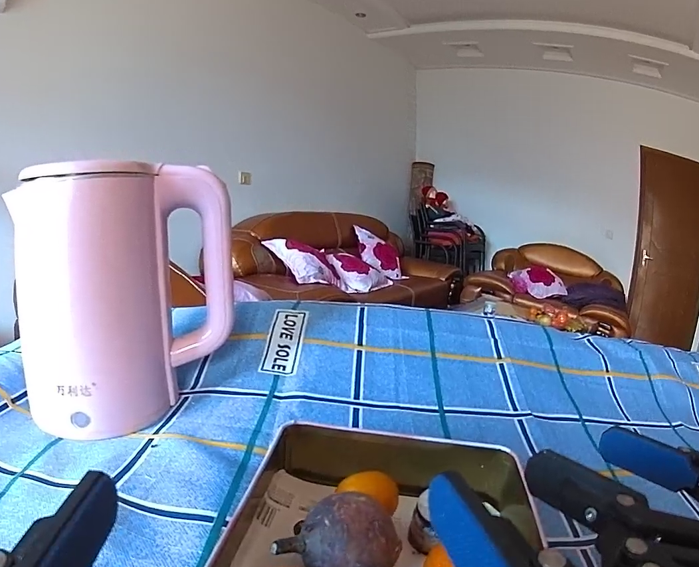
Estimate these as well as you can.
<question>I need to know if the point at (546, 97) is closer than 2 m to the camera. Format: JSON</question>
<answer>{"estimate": false}</answer>
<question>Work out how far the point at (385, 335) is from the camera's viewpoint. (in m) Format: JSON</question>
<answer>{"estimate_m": 0.43}</answer>
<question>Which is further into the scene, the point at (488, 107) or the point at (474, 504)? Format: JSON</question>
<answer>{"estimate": "point at (488, 107)"}</answer>
